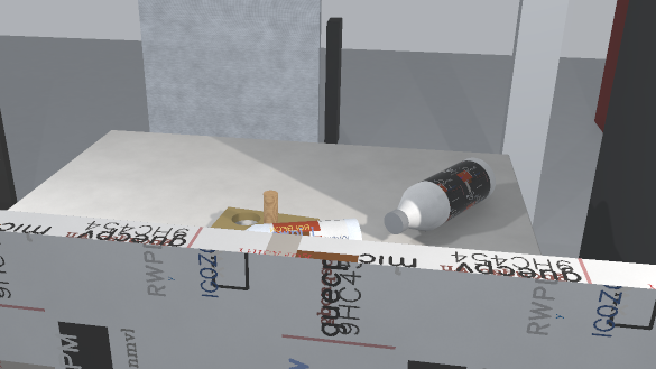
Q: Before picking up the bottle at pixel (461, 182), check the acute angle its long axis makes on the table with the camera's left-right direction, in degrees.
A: 48 deg
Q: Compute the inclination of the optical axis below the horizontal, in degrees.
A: 24 deg
